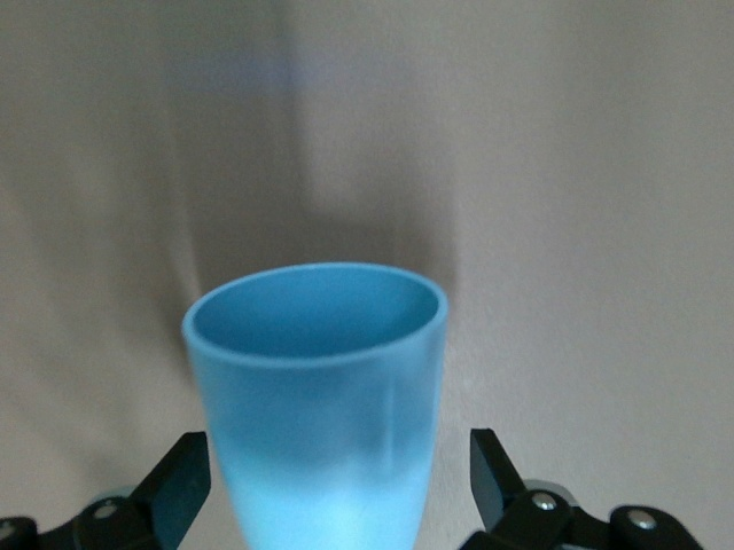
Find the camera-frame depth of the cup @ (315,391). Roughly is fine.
Depth: 11 cm.
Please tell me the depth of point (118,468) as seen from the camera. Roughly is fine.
18 cm.
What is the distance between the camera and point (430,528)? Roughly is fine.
The camera is 20 cm from point (430,528).
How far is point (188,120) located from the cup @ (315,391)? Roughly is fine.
About 10 cm, straight-line.
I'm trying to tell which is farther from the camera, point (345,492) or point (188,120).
It's point (188,120).
